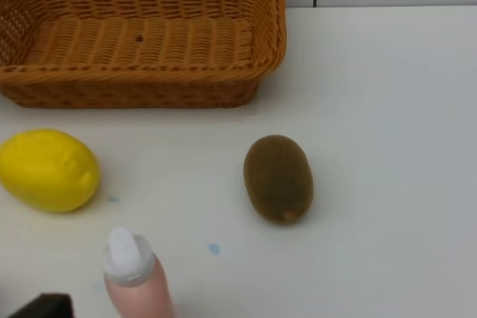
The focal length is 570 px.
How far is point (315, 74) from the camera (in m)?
0.605
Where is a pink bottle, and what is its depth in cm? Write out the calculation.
Position in the image: (149, 305)
Opposite edges: (118, 311), (169, 294)
Apparent size = √((169 − 118)² + (311 − 294)²) = 54 px
Real size ≈ 2.9 cm
Depth = focal length × real size / apparent size = 570 × 2.9 / 54 = 30.6 cm
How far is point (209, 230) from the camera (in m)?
0.464
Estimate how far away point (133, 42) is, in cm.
62.7
